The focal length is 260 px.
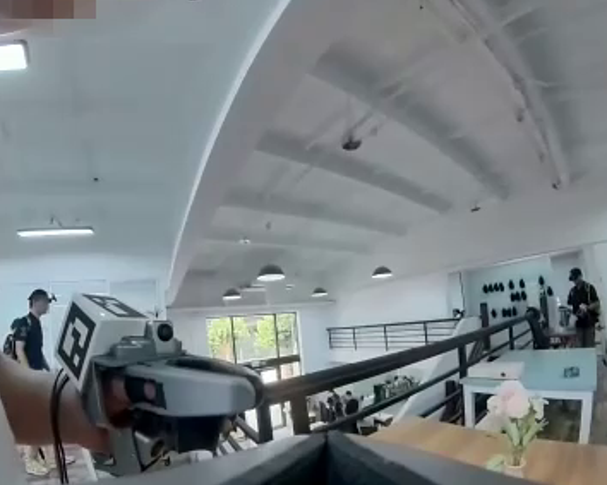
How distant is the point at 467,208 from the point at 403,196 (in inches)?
81.41

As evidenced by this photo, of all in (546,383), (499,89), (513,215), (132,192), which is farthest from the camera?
(513,215)

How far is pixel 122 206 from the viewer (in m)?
4.306

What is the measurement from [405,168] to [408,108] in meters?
1.587

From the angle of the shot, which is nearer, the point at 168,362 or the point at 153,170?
the point at 168,362

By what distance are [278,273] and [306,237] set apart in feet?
6.662

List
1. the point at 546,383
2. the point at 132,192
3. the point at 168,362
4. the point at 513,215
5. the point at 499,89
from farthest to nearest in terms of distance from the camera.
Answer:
the point at 513,215 → the point at 132,192 → the point at 499,89 → the point at 546,383 → the point at 168,362

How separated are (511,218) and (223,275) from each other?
7421 millimetres

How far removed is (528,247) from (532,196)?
1.135m

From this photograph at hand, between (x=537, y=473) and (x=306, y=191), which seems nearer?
(x=537, y=473)

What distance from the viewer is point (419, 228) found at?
22.047 feet

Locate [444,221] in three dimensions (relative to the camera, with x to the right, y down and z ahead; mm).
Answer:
(3595, -653, 6213)

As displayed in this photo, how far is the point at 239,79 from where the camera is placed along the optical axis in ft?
3.534

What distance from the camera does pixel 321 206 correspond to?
565.6 cm

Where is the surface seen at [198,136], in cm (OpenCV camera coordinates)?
(-133.8, -138.9, 327.1)

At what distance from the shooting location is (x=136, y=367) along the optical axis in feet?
0.538

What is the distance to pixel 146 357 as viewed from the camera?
19.2cm

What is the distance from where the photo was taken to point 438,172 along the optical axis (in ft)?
14.983

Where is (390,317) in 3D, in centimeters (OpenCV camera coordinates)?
(243.1, 205.8, 677.2)

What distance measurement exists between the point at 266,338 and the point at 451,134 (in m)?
6.567

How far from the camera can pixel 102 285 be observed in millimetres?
4614

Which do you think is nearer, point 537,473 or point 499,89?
point 537,473

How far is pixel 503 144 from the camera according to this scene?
136.35 inches
